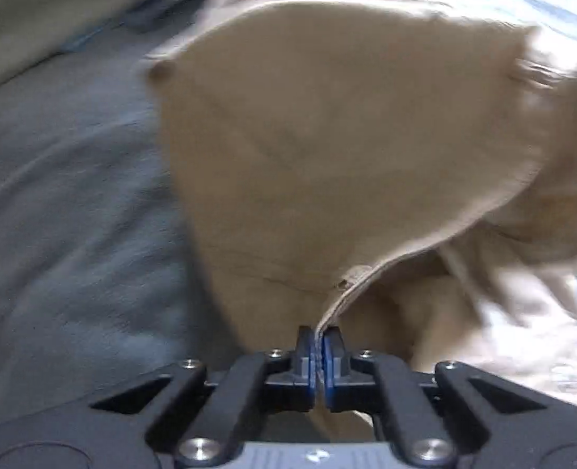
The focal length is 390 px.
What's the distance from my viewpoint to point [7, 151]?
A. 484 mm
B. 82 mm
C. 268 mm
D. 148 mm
C.
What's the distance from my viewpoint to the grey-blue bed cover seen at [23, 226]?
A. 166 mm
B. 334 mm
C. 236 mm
C.
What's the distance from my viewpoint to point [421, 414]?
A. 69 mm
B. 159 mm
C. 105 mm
A.
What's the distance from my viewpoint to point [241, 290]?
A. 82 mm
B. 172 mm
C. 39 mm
B.
